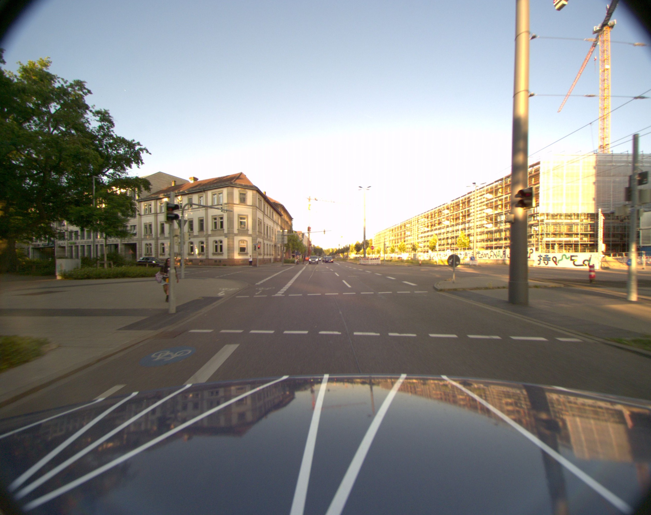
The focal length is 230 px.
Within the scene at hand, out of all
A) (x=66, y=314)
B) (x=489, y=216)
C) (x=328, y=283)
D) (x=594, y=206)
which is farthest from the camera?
(x=489, y=216)

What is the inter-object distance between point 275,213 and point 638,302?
169 ft

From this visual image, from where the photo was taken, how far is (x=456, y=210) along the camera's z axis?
242 feet

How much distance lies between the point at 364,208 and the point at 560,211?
1605 inches

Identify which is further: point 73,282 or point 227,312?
point 73,282

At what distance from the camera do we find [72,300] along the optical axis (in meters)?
8.58

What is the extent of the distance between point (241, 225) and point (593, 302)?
1717 inches

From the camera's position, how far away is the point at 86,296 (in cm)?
929

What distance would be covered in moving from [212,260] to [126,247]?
25892 millimetres

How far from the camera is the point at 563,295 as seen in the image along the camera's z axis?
8019 mm

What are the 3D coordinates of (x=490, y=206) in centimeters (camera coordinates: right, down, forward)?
(4209, -1365, 5867)

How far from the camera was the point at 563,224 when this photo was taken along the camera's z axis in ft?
153

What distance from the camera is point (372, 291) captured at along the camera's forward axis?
10.2m

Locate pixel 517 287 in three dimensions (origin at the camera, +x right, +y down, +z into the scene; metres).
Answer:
(5.25, 0.76, 6.29)

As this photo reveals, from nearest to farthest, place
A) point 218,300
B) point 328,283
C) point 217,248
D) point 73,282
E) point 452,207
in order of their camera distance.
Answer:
point 218,300 → point 328,283 → point 73,282 → point 217,248 → point 452,207

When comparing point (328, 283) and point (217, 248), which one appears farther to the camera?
point (217, 248)

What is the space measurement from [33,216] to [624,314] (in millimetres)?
41222

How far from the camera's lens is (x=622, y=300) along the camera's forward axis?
7.08 metres

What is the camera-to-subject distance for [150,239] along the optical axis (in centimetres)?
4221

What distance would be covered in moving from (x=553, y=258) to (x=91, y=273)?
170ft

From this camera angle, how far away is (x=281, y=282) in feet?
46.8

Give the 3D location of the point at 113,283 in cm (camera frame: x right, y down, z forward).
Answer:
(-1249, 136, 1341)

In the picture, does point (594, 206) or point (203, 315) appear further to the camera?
point (594, 206)
